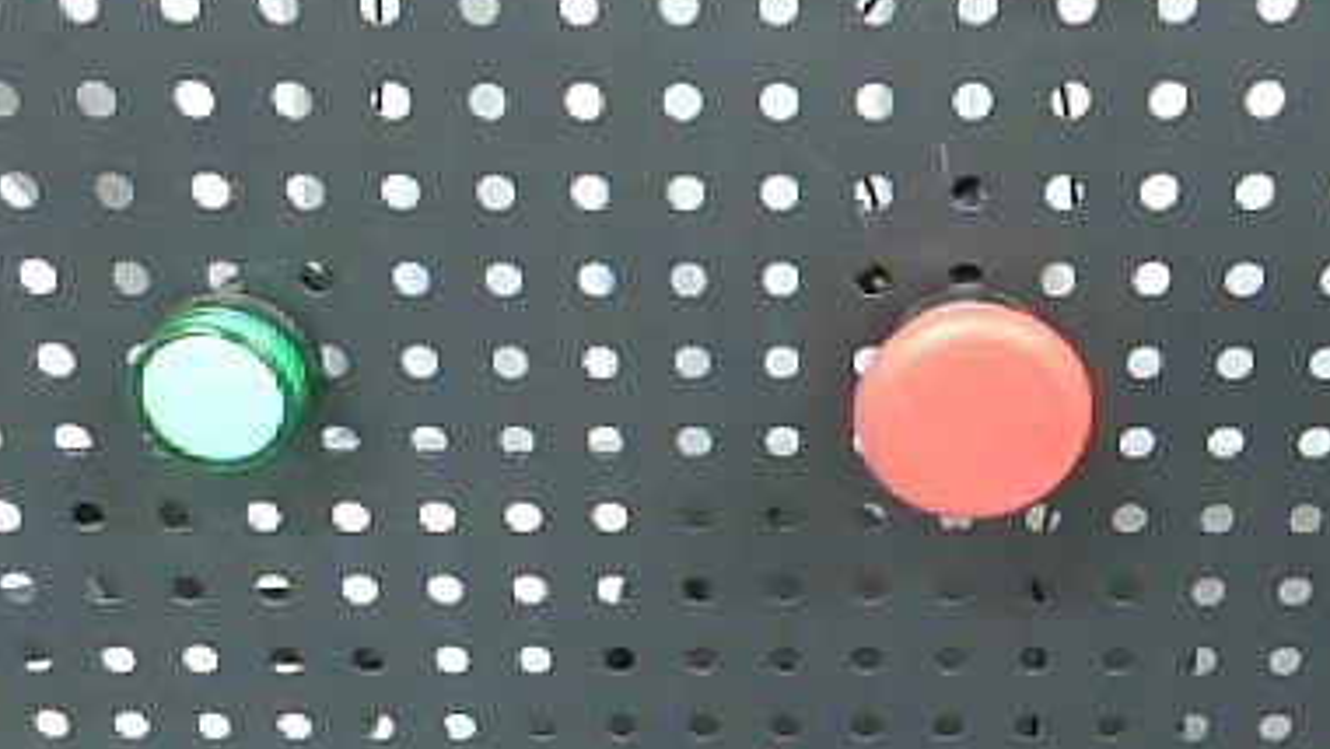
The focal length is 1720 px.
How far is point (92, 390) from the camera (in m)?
0.306
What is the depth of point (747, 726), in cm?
33.5
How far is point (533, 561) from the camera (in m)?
0.319
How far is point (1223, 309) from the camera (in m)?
0.294
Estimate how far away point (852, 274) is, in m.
0.294
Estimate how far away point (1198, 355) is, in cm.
29.8
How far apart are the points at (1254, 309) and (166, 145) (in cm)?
18.5
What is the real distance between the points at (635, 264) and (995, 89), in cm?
6.7
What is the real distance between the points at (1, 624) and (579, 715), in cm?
11.1
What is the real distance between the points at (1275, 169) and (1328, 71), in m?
0.018
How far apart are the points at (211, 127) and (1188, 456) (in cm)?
17.6
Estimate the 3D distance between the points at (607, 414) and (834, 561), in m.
0.051
